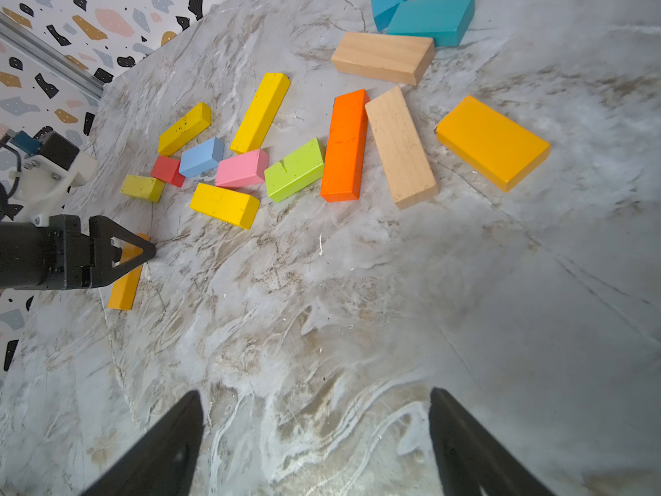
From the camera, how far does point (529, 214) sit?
168 millimetres

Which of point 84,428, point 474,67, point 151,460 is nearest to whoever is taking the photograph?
point 151,460

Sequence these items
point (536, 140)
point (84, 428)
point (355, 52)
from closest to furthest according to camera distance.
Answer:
point (536, 140)
point (355, 52)
point (84, 428)

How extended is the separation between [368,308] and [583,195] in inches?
5.33

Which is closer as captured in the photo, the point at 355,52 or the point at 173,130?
the point at 355,52

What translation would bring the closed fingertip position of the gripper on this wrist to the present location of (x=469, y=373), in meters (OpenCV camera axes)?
(0.082, 0.016, 0.065)

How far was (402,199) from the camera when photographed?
19.3 cm

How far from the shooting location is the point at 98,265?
0.845 feet

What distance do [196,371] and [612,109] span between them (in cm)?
35.0

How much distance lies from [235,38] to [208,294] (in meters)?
0.342

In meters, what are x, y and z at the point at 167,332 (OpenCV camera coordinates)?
(-0.176, 0.084, 0.289)

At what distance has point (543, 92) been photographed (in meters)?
0.182

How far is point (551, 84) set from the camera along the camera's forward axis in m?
0.181

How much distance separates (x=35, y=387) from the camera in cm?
39.6

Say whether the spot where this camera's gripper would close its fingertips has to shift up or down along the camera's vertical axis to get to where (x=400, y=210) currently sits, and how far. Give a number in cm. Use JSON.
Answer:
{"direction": "up", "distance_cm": 7.5}

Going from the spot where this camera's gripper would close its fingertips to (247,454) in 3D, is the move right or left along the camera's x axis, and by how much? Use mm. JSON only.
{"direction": "left", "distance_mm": 59}

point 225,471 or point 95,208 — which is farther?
point 95,208

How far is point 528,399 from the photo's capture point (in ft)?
0.482

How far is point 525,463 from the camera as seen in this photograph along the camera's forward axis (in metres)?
0.141

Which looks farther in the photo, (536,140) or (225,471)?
(225,471)

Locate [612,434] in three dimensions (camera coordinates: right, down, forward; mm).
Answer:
(126, 78, 131)

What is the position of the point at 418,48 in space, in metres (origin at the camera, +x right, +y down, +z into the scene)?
(0.067, -0.144, 0.218)

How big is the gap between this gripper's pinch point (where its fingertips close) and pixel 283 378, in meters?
0.129

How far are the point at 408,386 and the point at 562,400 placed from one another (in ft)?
0.240

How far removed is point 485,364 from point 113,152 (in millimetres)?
628

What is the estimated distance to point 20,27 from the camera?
20.90 inches

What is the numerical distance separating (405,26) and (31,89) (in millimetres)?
791
